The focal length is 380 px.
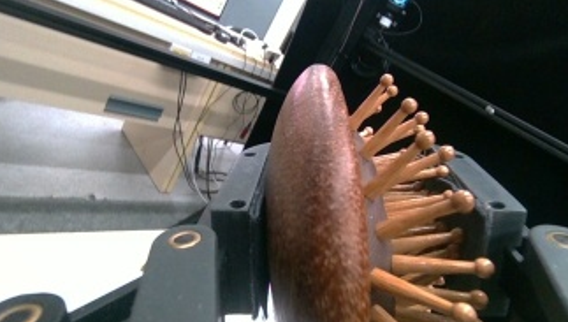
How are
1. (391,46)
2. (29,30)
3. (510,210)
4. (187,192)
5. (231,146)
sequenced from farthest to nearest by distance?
(231,146) > (187,192) > (391,46) > (29,30) > (510,210)

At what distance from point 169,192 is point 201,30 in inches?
29.48

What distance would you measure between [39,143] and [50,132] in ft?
0.383

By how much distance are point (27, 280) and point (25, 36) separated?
1.034 meters

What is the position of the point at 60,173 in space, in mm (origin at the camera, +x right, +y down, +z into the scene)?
(-876, 47, 1558)

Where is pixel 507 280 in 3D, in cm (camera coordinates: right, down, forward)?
(4.6, 2.5, 7.6)

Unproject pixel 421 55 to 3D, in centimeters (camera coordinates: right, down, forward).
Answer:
(50.0, -38.4, 134.1)

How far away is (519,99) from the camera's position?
3.554ft

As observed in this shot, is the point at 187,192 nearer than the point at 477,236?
No

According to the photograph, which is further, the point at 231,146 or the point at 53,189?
the point at 231,146

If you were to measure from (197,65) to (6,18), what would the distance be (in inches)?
21.16

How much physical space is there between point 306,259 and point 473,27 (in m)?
1.387

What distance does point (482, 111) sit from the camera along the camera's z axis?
1117 mm

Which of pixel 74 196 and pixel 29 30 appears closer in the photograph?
pixel 29 30

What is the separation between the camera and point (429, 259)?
8.2 centimetres

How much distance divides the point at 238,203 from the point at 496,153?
1.233m

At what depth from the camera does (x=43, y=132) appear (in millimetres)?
1735

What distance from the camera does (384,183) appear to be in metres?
0.089

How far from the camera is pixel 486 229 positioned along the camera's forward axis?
0.077m

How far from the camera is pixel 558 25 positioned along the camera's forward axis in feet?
3.384

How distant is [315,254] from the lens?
6.5cm

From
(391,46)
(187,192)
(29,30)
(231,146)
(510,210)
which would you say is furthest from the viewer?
(231,146)

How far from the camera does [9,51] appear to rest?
1167 mm
